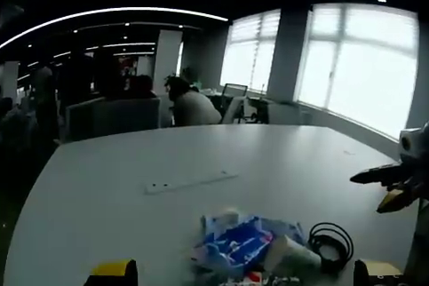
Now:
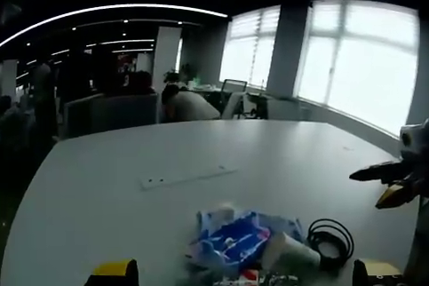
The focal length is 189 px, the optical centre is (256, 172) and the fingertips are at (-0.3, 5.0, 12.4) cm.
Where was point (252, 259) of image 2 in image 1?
[255, 262]
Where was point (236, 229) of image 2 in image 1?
[240, 233]
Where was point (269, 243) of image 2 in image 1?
[271, 246]
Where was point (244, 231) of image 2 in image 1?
[248, 235]
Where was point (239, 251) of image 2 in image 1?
[243, 253]
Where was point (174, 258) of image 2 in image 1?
[179, 261]
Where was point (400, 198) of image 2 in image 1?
[400, 202]
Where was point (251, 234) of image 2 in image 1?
[254, 238]
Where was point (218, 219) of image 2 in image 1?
[223, 223]
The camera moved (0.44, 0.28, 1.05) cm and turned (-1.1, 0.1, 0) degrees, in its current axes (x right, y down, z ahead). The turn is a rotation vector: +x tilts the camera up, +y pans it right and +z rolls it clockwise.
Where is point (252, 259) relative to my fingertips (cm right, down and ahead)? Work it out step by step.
Match in image 1: (255, 262)
Lens distortion: small
With the camera's turn undone = (255, 262) rotated by (1.1, -0.1, 0) degrees = (255, 258)
Shift in x = 255 - 252 = 3 px, too small to triangulate
Depth by eye ≈ 24.8 cm
Right of the camera ≈ -0.5 cm
Down from the camera ≈ 12.3 cm
From the fingertips = (right, down, depth) - fingertips = (-0.5, 12.3, 24.8) - (-0.3, 5.0, 12.4) = (-0.2, 7.3, 12.4) cm
Between the fingers? no
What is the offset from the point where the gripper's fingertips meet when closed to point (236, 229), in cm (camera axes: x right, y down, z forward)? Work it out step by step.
Match in image 1: (240, 233)
Lens distortion: small
With the camera's turn undone = (240, 233) rotated by (1.1, -0.1, 0) degrees = (240, 229)
Shift in x = 240 - 236 = 4 px, too small to triangulate
Depth by eye ≈ 28.4 cm
Right of the camera ≈ -3.1 cm
Down from the camera ≈ 8.8 cm
From the fingertips = (right, down, depth) - fingertips = (-3.1, 8.8, 28.4) - (-0.3, 5.0, 12.4) = (-2.8, 3.8, 16.0) cm
Between the fingers? no
